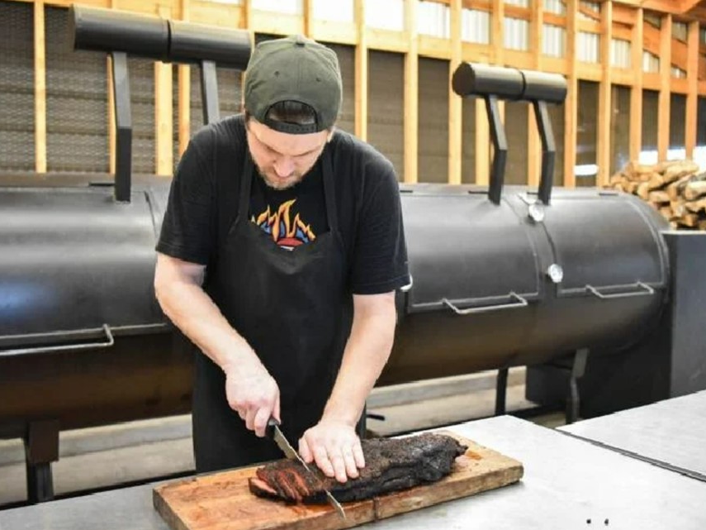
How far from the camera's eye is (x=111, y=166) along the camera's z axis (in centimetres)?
440

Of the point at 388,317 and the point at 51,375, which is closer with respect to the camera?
the point at 388,317

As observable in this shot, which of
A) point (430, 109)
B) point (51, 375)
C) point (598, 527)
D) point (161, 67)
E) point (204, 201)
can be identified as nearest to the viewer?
point (598, 527)

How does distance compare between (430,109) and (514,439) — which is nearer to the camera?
(514,439)

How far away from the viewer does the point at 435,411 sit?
430 cm

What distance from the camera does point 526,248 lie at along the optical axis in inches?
127

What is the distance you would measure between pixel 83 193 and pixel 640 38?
216 inches

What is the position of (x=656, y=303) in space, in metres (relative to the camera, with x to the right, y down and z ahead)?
(1.49, 0.19, 3.71)

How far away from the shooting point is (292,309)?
1710mm

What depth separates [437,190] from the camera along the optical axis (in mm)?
3242

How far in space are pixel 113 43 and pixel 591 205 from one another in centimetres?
230

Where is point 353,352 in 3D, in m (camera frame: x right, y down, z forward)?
(0.00, 0.19, 1.63)

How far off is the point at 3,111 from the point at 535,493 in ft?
12.1

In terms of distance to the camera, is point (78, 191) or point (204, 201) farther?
point (78, 191)

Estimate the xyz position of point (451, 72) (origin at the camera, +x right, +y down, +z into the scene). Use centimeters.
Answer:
(72, -141, 551)

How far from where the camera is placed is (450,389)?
4590 millimetres

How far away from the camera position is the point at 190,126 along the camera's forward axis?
15.1 feet

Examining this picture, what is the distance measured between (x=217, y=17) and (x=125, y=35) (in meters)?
2.23

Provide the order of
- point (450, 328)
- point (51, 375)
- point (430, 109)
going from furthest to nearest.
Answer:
point (430, 109), point (450, 328), point (51, 375)

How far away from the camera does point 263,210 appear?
5.46 ft

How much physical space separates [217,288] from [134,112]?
3.01 metres

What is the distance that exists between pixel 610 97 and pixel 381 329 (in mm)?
5402

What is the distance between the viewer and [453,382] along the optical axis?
462 centimetres
